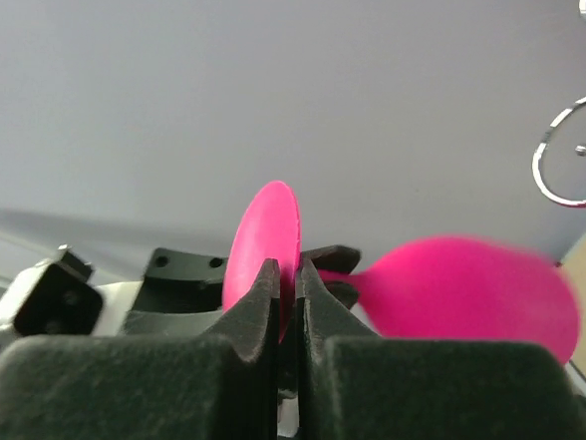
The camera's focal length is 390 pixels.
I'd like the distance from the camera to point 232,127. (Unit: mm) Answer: Roughly 540 mm from the viewpoint.
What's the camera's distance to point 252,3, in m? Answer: Looks like 0.464 m.
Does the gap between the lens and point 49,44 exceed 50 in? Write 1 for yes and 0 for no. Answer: 0
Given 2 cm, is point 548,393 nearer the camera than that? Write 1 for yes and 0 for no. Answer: 0
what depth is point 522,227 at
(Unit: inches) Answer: Looks like 23.2 in.
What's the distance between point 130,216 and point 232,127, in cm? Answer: 23.2 cm
